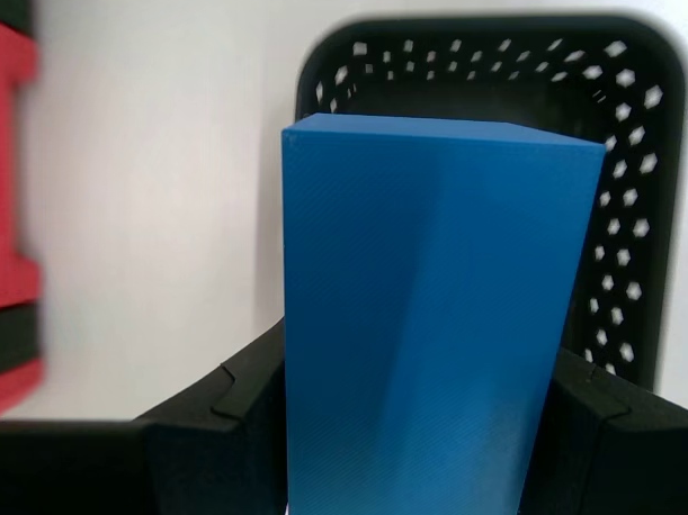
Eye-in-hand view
[request] distance from camera to the blue block seen at x=430, y=321?
[reply] That's 2.5 in.
[request] What's the distance to pixel x=86, y=173 from the camera position?
[reply] Estimated at 12.2 in.
[request] What's the z-distance of the basket seen at x=623, y=129 from the camera?
[reply] Estimated at 8.6 in.
[request] Estimate the distance from the camera to pixel x=380, y=100.
[reply] About 10.4 in from the camera.
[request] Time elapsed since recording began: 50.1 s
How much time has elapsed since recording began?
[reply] 50.1 seconds have elapsed since recording began.
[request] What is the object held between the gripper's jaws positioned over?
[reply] The blue block is held over part of the black basket.
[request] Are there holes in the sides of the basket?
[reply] Yes, the basket's sides have many small holes.
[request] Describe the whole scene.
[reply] A gripper with dark jaws holds a large blue block close to the camera. Behind it, a black basket with small holes in its sides sits on a pale surface. Part of a red and black object shows at the left edge.
